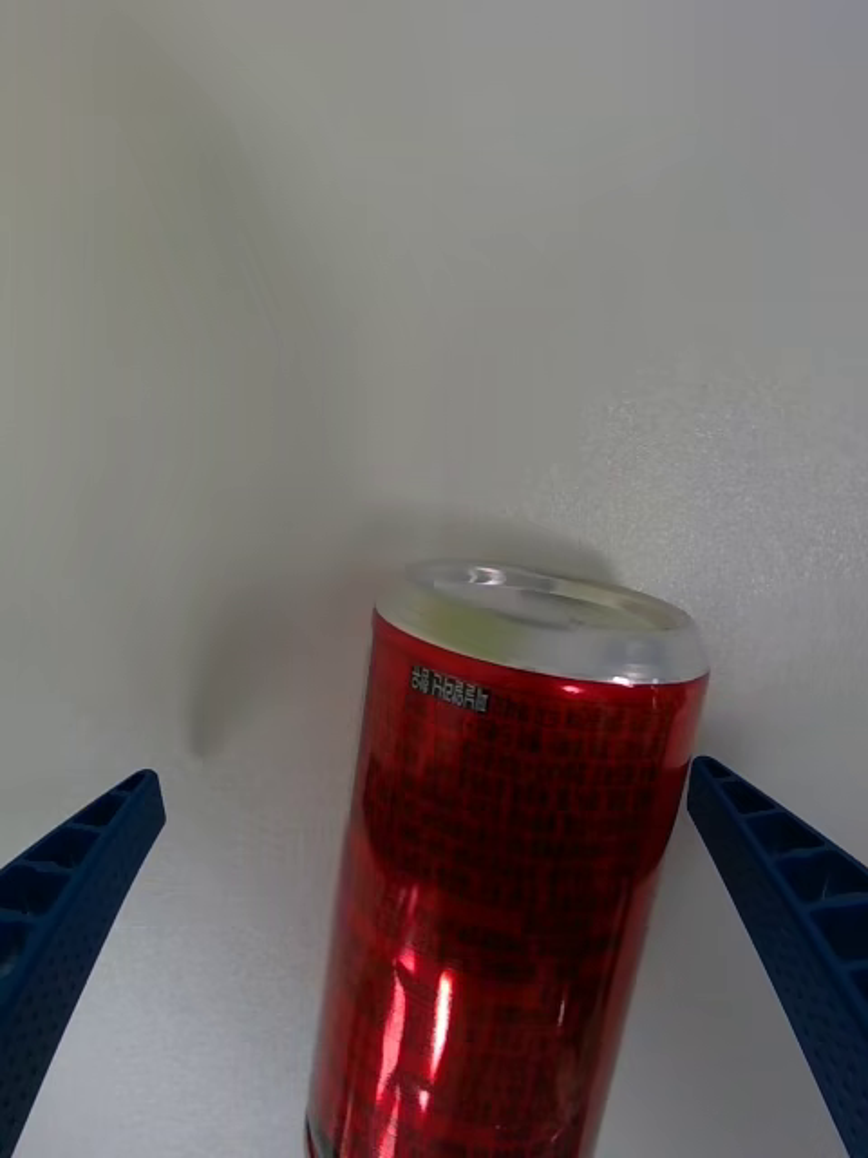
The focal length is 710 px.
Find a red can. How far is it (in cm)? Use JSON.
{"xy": [509, 871], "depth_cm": 9.5}
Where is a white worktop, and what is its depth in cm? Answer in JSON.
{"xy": [545, 270], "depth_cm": 12.8}
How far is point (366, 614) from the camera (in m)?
0.141
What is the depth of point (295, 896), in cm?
15.1
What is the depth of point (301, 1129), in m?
0.161
